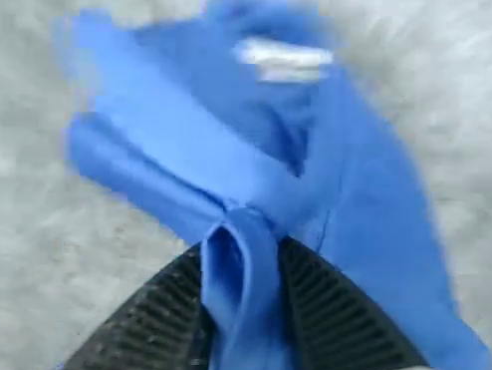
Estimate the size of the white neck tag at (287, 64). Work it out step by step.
Physical span ≈ 3.0 cm
Edges: (236, 55), (320, 70)
Span in pixels = √((320 − 236)² + (70 − 55)²) = 85 px
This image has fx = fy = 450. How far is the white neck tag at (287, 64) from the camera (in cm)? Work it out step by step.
Depth = focal length × physical span ÷ span in pixels = 450 × 3.0 ÷ 85 = 15.9 cm
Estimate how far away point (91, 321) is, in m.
0.211
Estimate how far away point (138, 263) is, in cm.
20.2
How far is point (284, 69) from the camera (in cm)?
16.2
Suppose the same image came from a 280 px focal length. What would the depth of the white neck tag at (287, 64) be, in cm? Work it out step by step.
Depth = focal length × physical span ÷ span in pixels = 280 × 3.0 ÷ 85 = 9.9 cm
